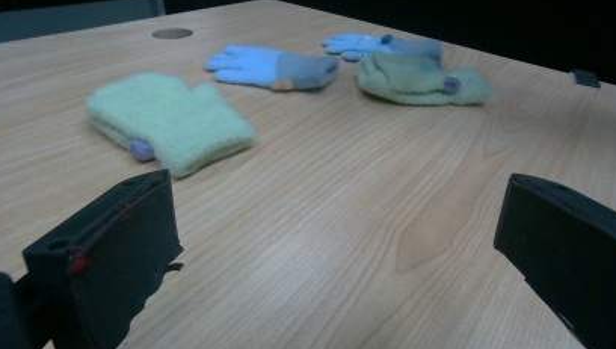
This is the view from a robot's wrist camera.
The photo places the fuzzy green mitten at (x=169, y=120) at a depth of 21.2 cm.
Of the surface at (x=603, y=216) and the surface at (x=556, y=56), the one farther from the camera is the surface at (x=556, y=56).
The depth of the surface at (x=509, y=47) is 44.2 cm.
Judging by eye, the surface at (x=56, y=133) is 22.4 cm from the camera.
